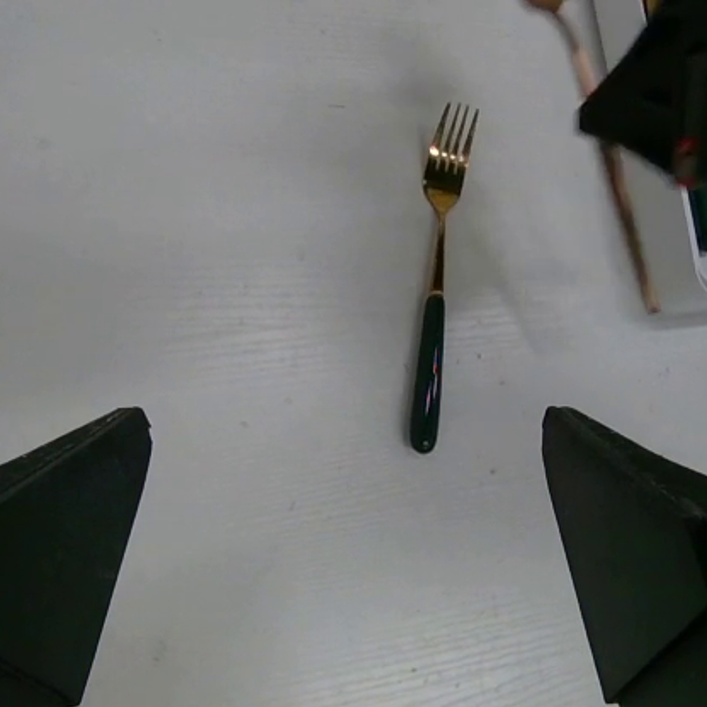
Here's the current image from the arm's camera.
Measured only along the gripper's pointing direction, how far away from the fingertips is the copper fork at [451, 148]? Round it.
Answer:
10 inches or so.
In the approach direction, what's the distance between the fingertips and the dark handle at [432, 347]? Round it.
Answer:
Roughly 5 inches ahead of the tips.
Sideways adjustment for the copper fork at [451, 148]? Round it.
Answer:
Something like 2 inches right.
